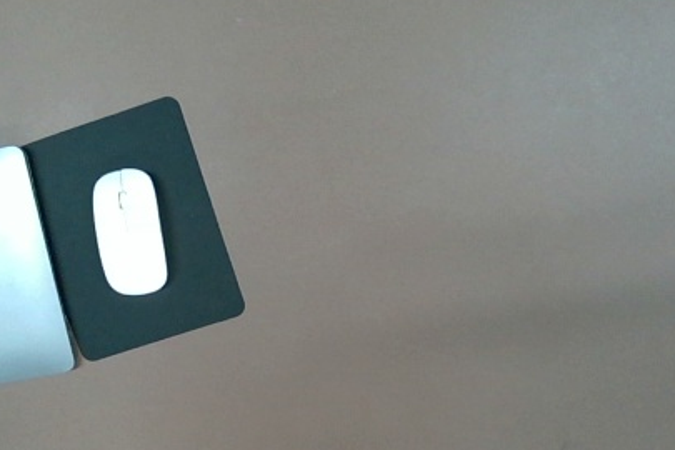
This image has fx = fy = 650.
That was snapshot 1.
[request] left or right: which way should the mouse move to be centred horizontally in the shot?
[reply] right
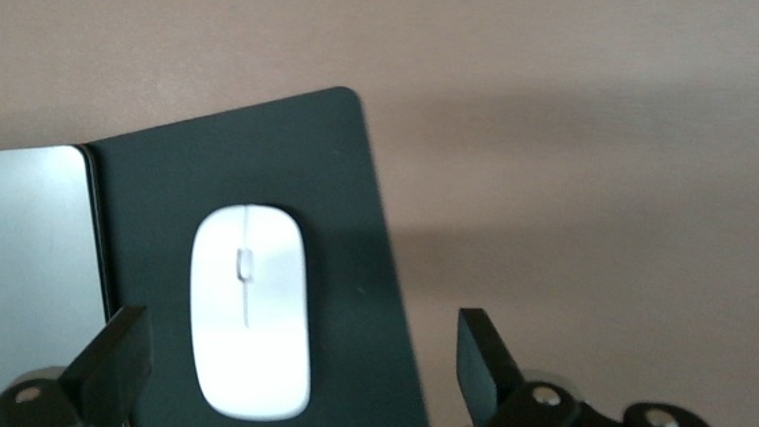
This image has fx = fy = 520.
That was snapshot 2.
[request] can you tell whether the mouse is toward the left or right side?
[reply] left
